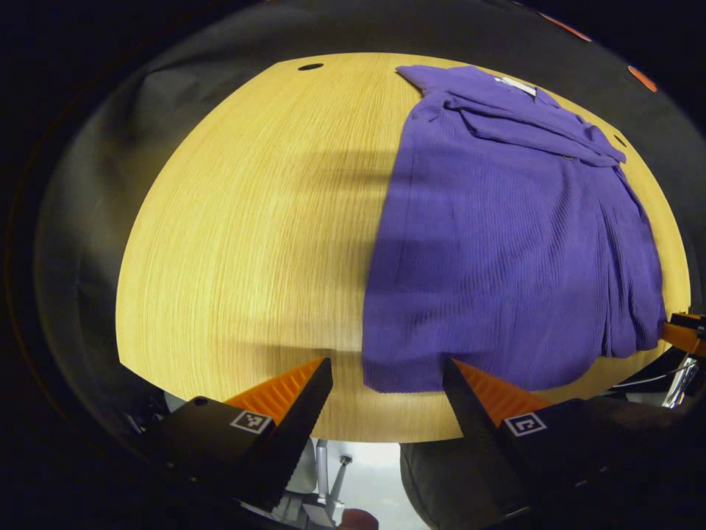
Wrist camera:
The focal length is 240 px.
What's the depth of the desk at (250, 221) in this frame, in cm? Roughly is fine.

19

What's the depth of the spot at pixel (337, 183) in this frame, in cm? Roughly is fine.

19

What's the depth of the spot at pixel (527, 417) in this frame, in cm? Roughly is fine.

5

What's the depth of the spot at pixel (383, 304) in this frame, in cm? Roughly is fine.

16

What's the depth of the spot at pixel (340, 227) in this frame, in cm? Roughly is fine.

18

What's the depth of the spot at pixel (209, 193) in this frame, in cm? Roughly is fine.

21

